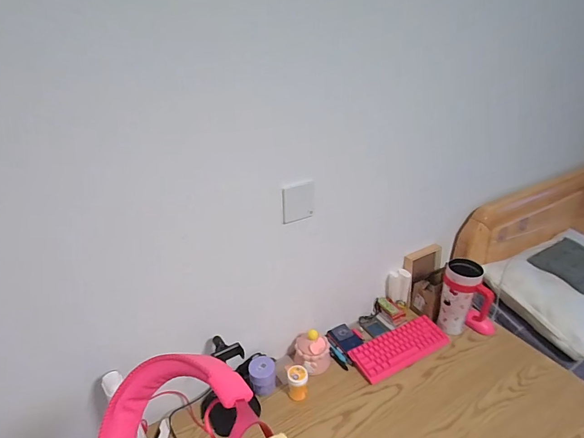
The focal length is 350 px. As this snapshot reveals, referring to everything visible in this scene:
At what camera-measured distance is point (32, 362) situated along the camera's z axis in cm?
100.1

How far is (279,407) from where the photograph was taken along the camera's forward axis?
880 millimetres

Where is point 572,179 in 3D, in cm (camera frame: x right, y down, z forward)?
(96.9, -13.6, 122.5)

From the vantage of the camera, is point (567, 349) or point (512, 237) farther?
point (512, 237)

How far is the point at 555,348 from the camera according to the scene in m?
1.05

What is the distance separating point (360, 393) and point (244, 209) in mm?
615

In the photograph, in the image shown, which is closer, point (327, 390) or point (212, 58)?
point (327, 390)

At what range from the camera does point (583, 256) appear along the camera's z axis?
116.6 cm

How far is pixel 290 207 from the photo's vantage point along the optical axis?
81.3 cm

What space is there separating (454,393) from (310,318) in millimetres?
440

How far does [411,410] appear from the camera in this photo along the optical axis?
2.860 ft

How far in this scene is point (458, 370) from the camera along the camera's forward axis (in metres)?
0.98

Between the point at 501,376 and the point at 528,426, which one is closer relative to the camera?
the point at 528,426

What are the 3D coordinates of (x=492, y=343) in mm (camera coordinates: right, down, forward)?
(594, 368, 1036)

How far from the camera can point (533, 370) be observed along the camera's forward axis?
95.7 centimetres

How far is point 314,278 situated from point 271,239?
0.612 feet

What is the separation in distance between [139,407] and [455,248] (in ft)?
3.71

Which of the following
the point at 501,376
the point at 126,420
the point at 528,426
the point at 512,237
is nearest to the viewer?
the point at 126,420

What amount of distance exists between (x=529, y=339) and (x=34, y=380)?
1.50m

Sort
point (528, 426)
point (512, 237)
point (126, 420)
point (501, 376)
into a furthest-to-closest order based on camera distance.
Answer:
point (512, 237) → point (501, 376) → point (528, 426) → point (126, 420)

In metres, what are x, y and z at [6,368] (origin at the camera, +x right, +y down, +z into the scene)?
(-0.784, 0.412, 0.958)

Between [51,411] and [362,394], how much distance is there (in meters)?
0.88

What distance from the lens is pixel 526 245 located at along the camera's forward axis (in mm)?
1318
